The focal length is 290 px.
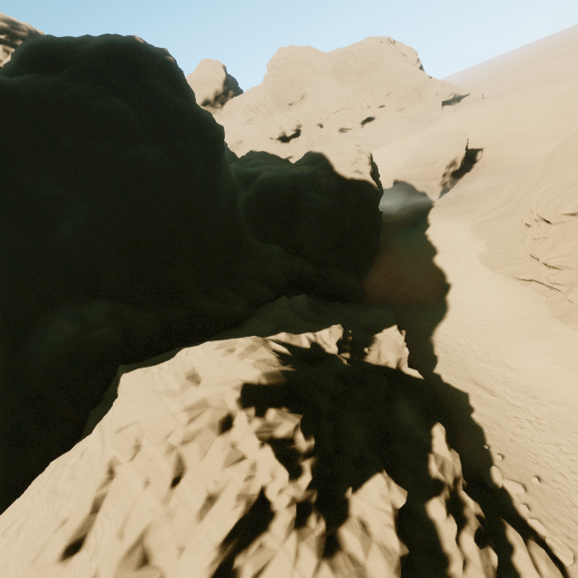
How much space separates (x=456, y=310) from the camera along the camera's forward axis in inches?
899

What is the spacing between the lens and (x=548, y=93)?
4212 cm

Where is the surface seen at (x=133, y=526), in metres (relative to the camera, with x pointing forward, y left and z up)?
(6.85, 3.69, -5.64)

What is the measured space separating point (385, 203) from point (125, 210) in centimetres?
3610

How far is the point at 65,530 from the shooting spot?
690 cm

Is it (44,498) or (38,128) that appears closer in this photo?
(44,498)

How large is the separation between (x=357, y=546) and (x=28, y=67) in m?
32.4

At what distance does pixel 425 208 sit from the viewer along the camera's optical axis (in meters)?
36.9

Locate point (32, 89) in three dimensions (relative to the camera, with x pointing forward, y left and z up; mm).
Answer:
(17109, 15158, 11789)

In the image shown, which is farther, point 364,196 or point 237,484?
point 364,196

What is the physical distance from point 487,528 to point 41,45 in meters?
36.2

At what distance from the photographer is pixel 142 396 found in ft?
28.2

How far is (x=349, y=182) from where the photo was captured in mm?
28375

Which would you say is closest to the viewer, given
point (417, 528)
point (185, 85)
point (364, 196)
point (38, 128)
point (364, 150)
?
point (417, 528)

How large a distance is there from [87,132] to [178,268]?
372 inches

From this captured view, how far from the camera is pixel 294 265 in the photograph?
26.2m

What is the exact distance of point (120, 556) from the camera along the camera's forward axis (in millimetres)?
6406

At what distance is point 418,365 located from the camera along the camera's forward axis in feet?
63.6

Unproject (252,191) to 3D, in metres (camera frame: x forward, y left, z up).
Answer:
(30.03, 3.80, 10.18)

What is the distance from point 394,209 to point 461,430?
1231 inches

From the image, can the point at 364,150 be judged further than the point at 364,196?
Yes

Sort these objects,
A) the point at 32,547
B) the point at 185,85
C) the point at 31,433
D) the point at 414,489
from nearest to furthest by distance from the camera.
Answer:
the point at 32,547, the point at 414,489, the point at 31,433, the point at 185,85

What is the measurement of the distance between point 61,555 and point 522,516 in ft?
51.6
